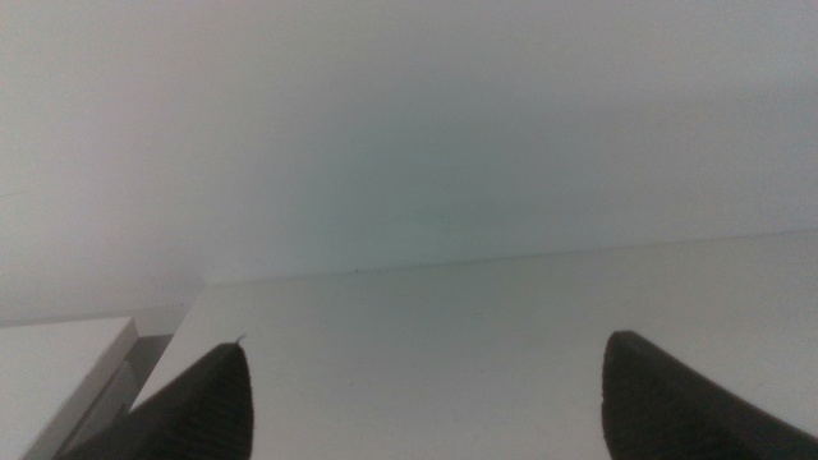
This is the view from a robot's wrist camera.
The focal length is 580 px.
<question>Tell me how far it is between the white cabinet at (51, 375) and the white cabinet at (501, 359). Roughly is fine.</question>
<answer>0.40m</answer>
